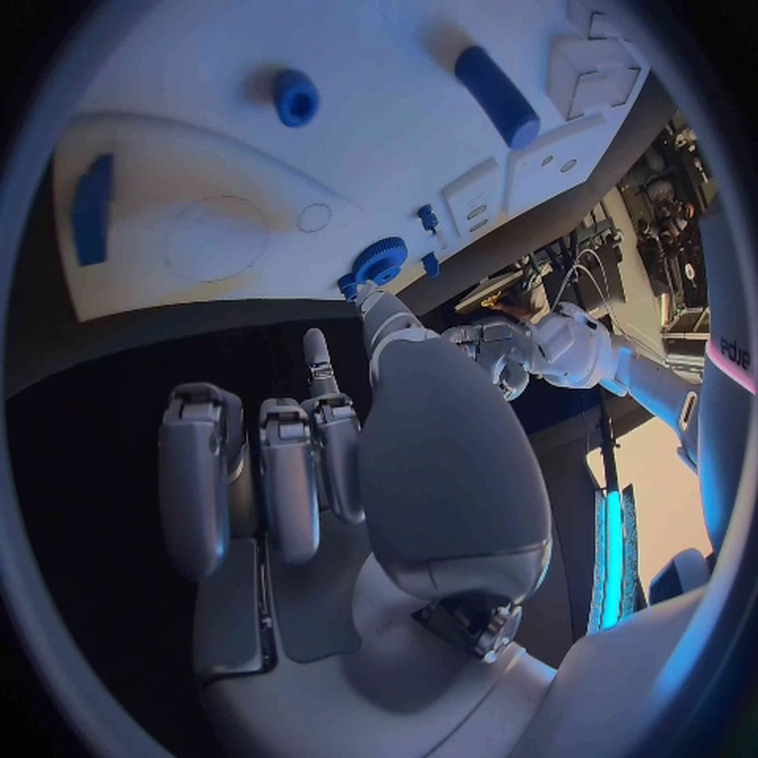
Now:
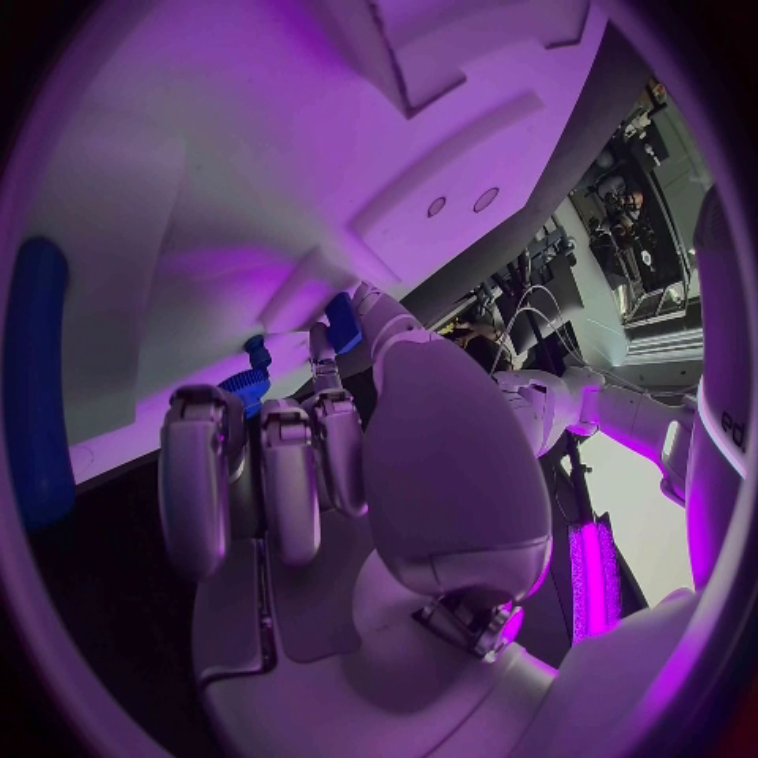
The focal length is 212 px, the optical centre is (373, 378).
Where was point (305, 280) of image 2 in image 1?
[483, 176]
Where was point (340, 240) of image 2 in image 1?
[500, 162]
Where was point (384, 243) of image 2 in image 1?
[517, 174]
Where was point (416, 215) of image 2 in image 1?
[536, 163]
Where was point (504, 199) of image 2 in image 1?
[575, 171]
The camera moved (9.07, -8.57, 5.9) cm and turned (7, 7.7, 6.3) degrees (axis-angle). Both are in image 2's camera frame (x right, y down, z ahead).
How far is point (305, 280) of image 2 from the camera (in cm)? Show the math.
In image 1: (483, 176)
Lens distortion: too large to triangulate
Estimated depth ≈ 9.8 cm
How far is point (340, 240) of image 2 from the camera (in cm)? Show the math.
In image 1: (500, 162)
Lens distortion: too large to triangulate
Estimated depth ≈ 9.7 cm
